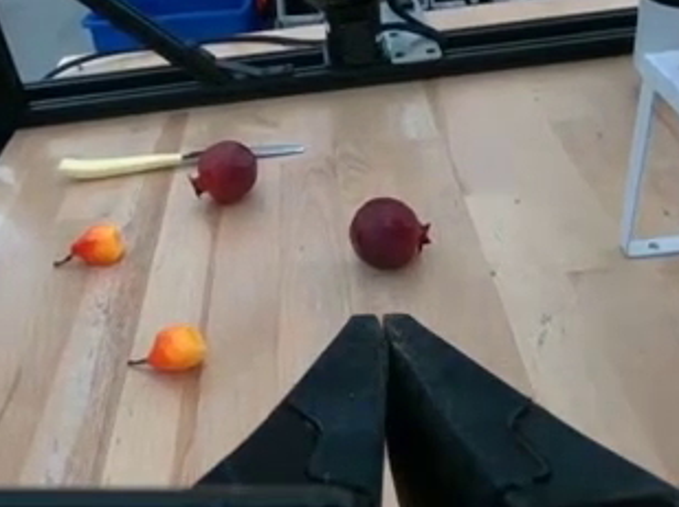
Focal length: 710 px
Grasp planning: width of the dark red fruit at pixel (387,231), in centimetres?
=> 4.8 cm
Please tell me the depth of the dark red fruit at pixel (387,231) as seen from the camera. (Unit: centimetres)
=> 46.3 cm
